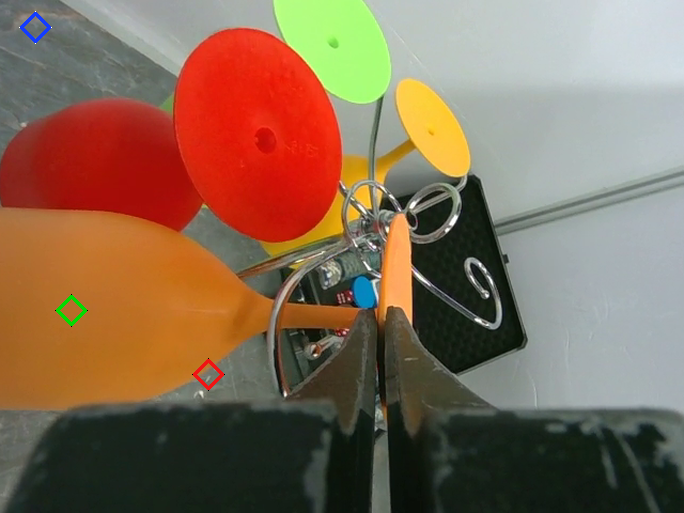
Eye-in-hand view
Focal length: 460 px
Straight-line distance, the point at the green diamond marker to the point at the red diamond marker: 381 mm.
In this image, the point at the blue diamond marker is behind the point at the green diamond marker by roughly 311 mm.
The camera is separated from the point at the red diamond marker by 521 mm.
